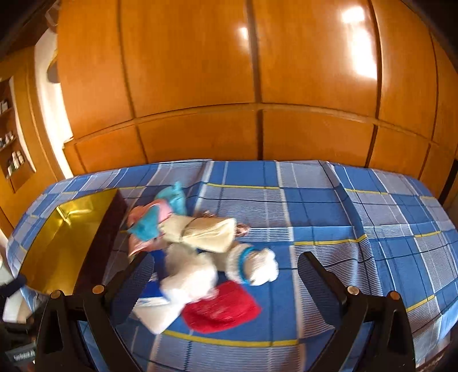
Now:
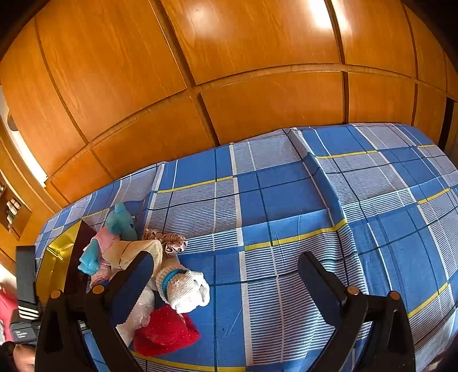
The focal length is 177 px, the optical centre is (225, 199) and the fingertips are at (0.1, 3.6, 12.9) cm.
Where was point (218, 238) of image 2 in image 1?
[272, 232]
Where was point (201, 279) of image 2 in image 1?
[274, 257]
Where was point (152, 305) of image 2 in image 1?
[217, 279]
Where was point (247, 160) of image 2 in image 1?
[291, 178]
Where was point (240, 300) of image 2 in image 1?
[291, 282]
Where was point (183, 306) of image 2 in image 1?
[258, 278]
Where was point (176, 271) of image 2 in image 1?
[252, 247]
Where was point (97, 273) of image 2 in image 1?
[150, 240]
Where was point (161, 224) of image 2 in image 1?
[213, 211]
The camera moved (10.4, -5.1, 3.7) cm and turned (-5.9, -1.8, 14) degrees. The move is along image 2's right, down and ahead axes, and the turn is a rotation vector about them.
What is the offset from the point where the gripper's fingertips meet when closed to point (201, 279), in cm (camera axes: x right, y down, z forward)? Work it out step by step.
Same point in image 1: (274, 257)
Lens distortion: too large to triangulate
Depth by eye ≈ 17.1 cm
Right of the camera ≈ -2.5 cm
Down from the camera ≈ 8.3 cm
Offset = (right, down, depth) − fingertips = (-2.5, 8.3, 17.1) − (0.1, 3.6, 12.9) = (-2.6, 4.7, 4.2) cm
Would closing now pinch that exact spot? no
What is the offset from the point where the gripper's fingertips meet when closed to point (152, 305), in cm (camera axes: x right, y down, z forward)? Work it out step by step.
Same point in image 1: (217, 279)
Lens distortion: too large to triangulate
Depth by eye ≈ 17.3 cm
Right of the camera ≈ -9.0 cm
Down from the camera ≈ 12.9 cm
Offset = (right, down, depth) − fingertips = (-9.0, 12.9, 17.3) − (0.1, 3.6, 12.9) = (-9.1, 9.3, 4.4) cm
Would closing now pinch that exact spot? no
